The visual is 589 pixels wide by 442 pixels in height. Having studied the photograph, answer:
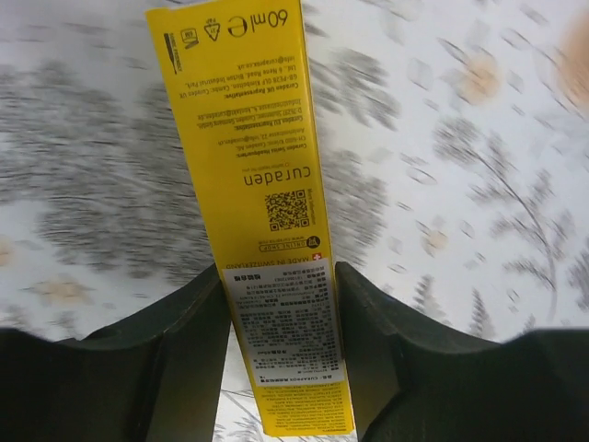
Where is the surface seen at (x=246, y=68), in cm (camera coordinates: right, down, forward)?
(-1.0, -3.8, 8.8)

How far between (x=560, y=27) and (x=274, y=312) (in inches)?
5.64

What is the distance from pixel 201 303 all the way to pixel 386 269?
0.096 meters

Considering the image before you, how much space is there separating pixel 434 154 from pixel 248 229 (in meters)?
0.084

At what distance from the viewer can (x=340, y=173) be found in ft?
0.462

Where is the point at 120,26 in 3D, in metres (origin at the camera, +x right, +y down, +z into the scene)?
(-0.052, -0.061, 0.111)

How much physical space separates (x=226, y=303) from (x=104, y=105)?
0.077 meters

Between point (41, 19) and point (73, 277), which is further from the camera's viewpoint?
point (73, 277)

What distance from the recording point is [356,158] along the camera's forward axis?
13.9 cm

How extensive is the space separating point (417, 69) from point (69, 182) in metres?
0.131

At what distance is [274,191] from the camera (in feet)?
0.331

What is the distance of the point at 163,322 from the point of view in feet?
0.269

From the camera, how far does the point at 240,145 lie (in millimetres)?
96

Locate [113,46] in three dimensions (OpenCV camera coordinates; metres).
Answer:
(-0.055, -0.056, 0.113)

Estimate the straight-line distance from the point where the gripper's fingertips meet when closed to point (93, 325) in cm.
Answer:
8.7

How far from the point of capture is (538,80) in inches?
5.34

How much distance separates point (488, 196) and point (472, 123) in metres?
0.034

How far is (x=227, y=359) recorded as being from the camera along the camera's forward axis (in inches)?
6.80

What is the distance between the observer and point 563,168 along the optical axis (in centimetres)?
15.4

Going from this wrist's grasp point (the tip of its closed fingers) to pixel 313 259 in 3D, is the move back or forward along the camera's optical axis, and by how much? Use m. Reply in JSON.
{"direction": "back", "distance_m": 0.040}

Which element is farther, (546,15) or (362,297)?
(546,15)

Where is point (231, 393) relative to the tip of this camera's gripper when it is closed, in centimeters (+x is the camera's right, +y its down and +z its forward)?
(-2.7, 6.8, 3.3)

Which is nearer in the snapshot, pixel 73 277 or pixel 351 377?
pixel 351 377

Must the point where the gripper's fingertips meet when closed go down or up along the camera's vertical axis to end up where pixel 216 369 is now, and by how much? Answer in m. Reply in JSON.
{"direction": "down", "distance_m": 0.025}

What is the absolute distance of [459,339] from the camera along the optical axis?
0.071m
